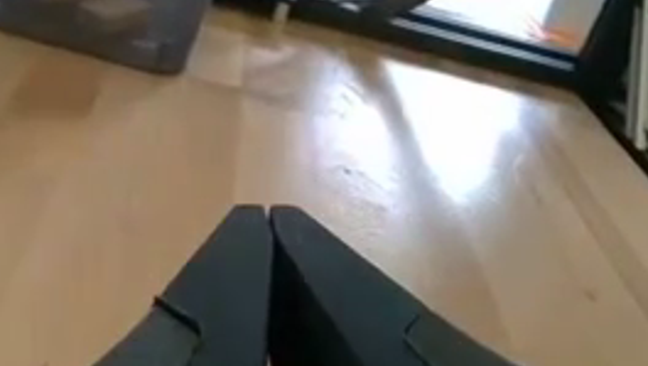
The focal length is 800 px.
Relative to the camera, the spot at pixel 629,276 sits at a depth of 53.0 cm.
The spot at pixel 6,153 and the spot at pixel 163,340 are 38.2 cm apart.
The camera's distance to the spot at pixel 524,350 is greater than its distance to the spot at pixel 52,259 by 7.0 cm.
Checking the spot at pixel 533,101 against the spot at pixel 96,35, the farther from the camera turns out to be the spot at pixel 533,101.
